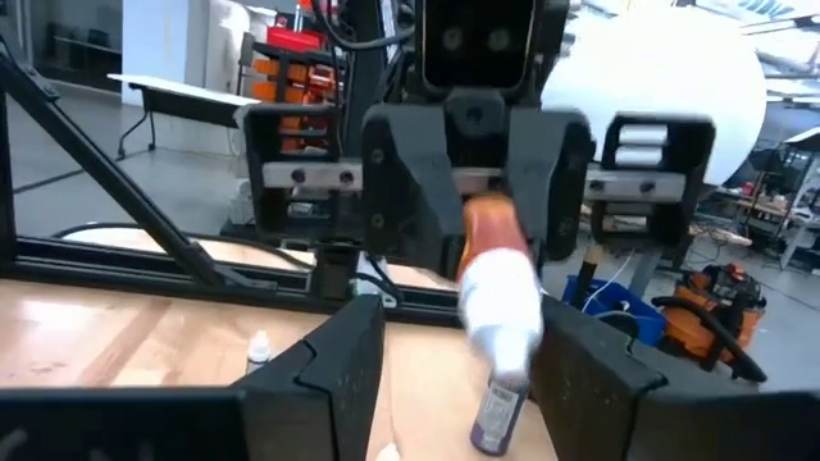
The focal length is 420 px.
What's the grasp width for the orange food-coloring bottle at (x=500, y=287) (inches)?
Measured across, the orange food-coloring bottle at (x=500, y=287) comes to 0.6 inches.

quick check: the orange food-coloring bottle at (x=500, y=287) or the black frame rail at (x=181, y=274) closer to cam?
Between the orange food-coloring bottle at (x=500, y=287) and the black frame rail at (x=181, y=274), the one closer to the camera is the orange food-coloring bottle.

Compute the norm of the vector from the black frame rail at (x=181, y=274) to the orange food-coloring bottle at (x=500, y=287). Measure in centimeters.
Taking depth into account, the black frame rail at (x=181, y=274) and the orange food-coloring bottle at (x=500, y=287) are 49.9 centimeters apart.

